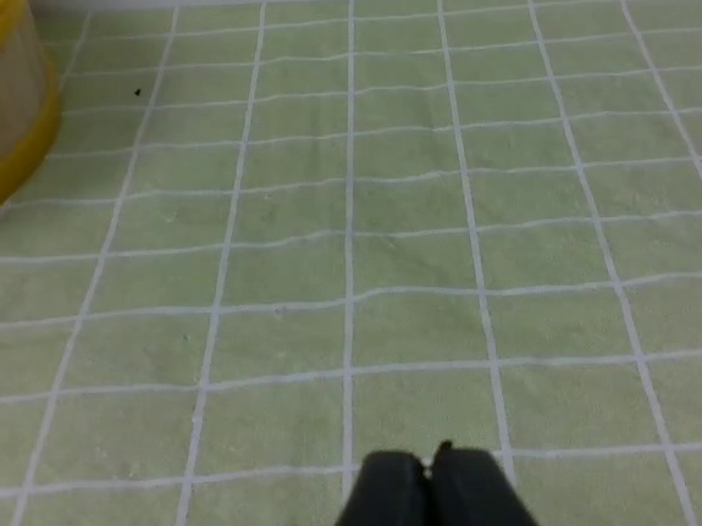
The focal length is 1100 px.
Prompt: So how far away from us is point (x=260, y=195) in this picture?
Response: 452 mm.

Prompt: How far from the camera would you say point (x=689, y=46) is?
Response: 526 mm.

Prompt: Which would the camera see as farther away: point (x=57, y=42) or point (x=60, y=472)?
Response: Point (x=57, y=42).

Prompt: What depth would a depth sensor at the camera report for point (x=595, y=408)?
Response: 339 mm.

